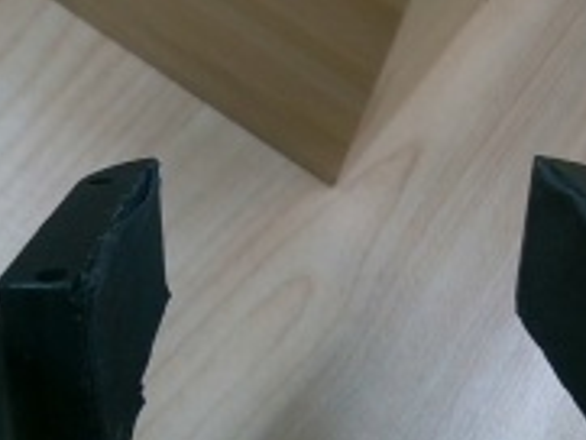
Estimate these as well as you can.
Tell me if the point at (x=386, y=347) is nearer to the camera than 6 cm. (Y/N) N
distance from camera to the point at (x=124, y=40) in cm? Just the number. 18.1
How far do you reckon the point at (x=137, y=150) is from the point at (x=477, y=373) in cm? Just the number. 9.5
